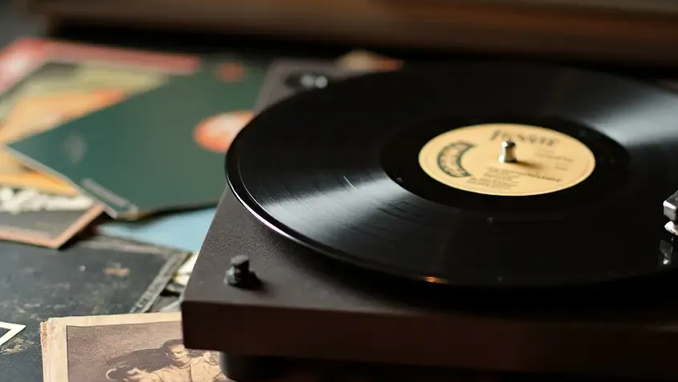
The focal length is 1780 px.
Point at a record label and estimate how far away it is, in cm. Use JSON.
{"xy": [490, 166], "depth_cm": 98.9}
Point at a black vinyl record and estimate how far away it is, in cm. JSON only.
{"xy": [485, 206], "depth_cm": 92.6}
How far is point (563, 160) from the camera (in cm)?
99.6
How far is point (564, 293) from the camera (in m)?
0.859
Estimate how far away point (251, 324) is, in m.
0.861
